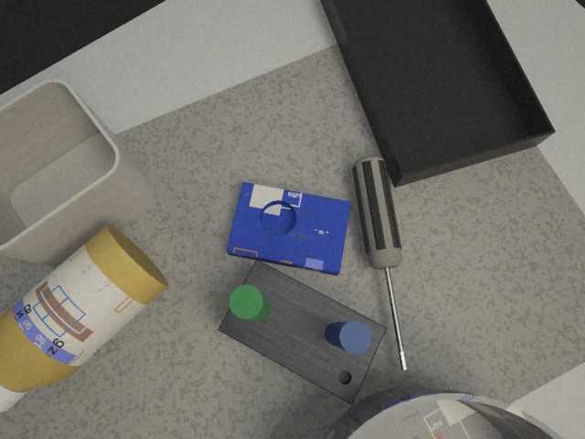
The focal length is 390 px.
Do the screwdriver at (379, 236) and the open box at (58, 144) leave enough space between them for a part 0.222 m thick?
no

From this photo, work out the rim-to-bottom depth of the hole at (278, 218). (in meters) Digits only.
0.009

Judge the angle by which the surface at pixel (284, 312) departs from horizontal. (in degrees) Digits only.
0

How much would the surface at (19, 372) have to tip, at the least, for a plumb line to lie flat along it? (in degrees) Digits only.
47

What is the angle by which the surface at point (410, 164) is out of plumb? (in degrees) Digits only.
90

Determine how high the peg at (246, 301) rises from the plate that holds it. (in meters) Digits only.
0.065

